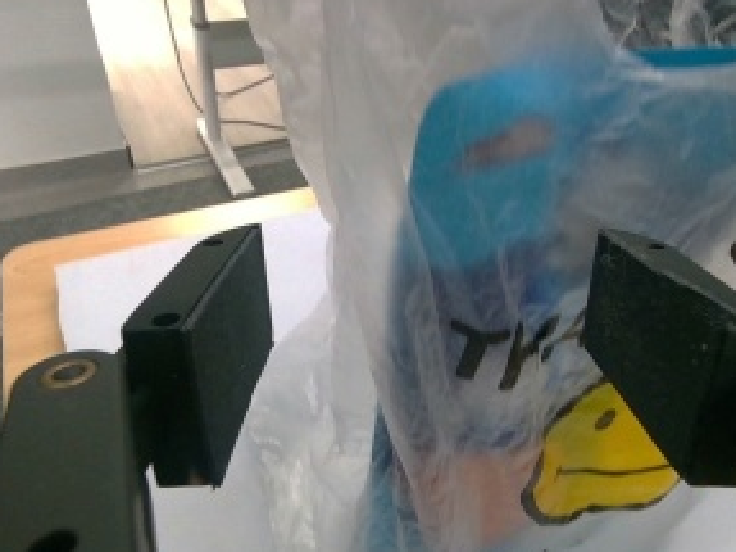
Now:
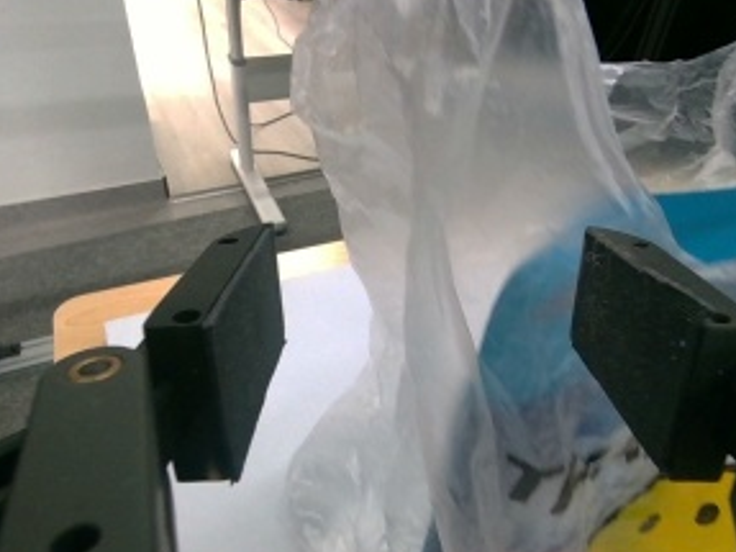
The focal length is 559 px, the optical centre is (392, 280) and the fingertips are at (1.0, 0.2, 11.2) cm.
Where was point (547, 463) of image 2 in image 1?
[491, 326]
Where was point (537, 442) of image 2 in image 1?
[479, 298]
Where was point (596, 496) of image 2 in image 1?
[548, 382]
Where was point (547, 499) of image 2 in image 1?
[495, 372]
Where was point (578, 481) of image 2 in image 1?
[526, 354]
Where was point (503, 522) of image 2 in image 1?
[453, 407]
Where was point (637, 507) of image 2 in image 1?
[592, 400]
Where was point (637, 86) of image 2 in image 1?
out of view
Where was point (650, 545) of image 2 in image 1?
[606, 443]
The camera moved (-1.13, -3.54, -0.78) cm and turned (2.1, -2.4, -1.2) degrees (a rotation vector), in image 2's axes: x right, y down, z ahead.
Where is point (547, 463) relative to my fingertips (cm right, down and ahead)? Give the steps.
Same point in image 1: (491, 326)
Lens distortion: small
With the camera's turn undone = (491, 326) rotated by (-2.1, 2.4, 1.2) degrees = (515, 350)
Parallax in y = 350 - 463 = -113 px
Pixels from centre = 350 - 280 = 70 px
Depth = (focal length × move down - pixels from centre × move ahead) / parallax = (559 × (-3.54) - 70 × (-0.78)) / (-113) = (-1978.86 - (-54.6)) / (-113) = -1924.26 / (-113) = 17.0 cm
Right of the camera = (x - centre x) × depth / focal length = (547 - 392) × 17.0 / 559 = 4.7 cm
Down from the camera = (y - centre y) × depth / focal length = (463 - 280) × 17.0 / 559 = 5.6 cm
From the fingertips = (right, down, depth) - fingertips = (4.7, 5.6, 17.0) - (1.0, 0.2, 11.2) = (3.7, 5.4, 5.8) cm
Between the fingers? no
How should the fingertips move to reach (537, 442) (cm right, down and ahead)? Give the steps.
Same point in image 1: (479, 298)
Lens distortion: small
With the camera's turn undone = (479, 298) rotated by (-2.1, 2.4, 1.2) degrees = (503, 321)
Parallax in y = 321 - 442 = -121 px
Pixels from centre = 321 - 280 = 41 px
Depth = (focal length × move down - pixels from centre × move ahead) / parallax = (559 × (-3.54) - 41 × (-0.78)) / (-121) = (-1978.86 - (-31.98)) / (-121) = -1946.88 / (-121) = 16.1 cm
Right of the camera = (x - centre x) × depth / focal length = (537 - 392) × 16.1 / 559 = 4.2 cm
Down from the camera = (y - centre y) × depth / focal length = (442 - 280) × 16.1 / 559 = 4.7 cm
From the fingertips = (right, down, depth) - fingertips = (4.2, 4.7, 16.1) - (1.0, 0.2, 11.2) = (3.2, 4.5, 4.9) cm
Between the fingers? no
